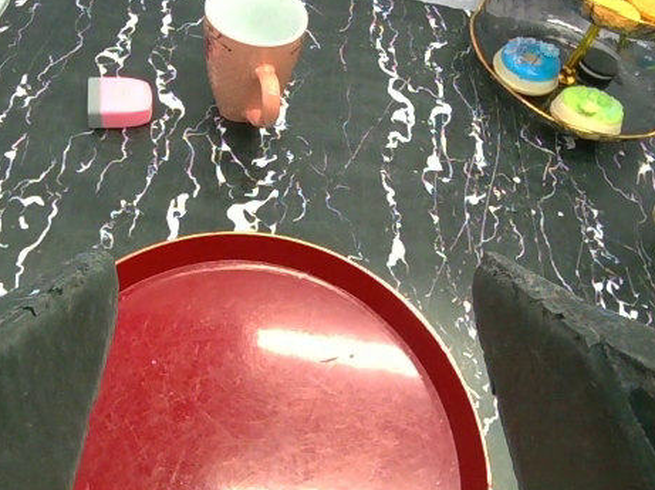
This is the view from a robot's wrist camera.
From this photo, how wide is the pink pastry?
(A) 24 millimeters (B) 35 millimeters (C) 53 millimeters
C
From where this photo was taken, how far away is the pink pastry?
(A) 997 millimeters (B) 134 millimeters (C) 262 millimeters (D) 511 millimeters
D
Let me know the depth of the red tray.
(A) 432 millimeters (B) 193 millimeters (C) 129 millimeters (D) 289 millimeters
A
